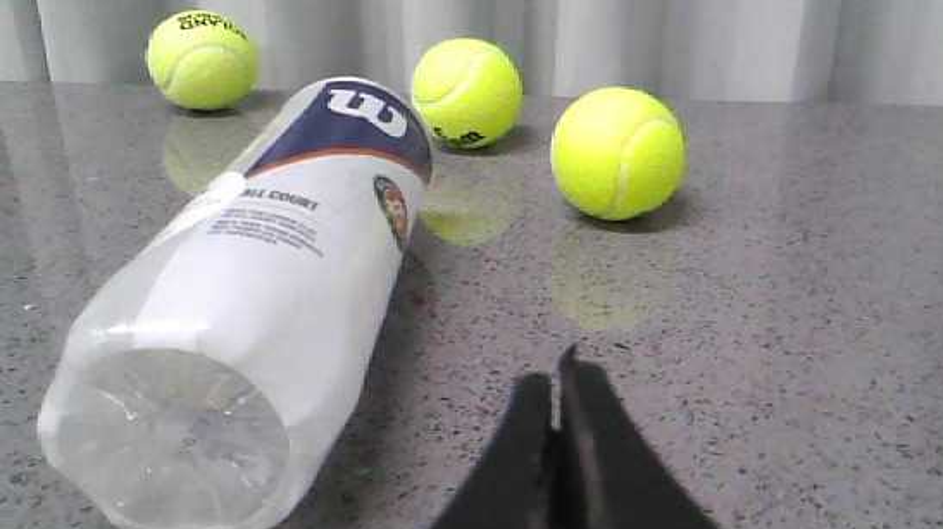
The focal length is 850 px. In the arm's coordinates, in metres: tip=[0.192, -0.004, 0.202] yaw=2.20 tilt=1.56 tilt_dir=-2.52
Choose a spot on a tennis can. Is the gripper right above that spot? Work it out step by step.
Tennis can: pixel (261, 297)
Spot straight below the gripper: below the image
Offset right in the image ≈ -0.075 m
Offset up in the image ≈ 0.094 m
Image right, in the arm's axes = (cos(yaw), sin(yaw)) = (cos(2.20), sin(2.20)) = (-0.589, 0.808)
Image up, in the arm's axes = (-sin(yaw), cos(yaw)) = (-0.808, -0.589)
Move = offset right × image right + offset up × image up = -0.075 × (-0.589, 0.808) + 0.094 × (-0.808, -0.589) = (-0.032, -0.116) m
Target = tip + move = (0.192, -0.004) + (-0.032, -0.116) = (0.160, -0.120) m
Length of the move = √((-0.032)² + (-0.116)²) = 0.120 m
Lined up (within 0.02 m)? 0.120 ≥ 0.02, so no
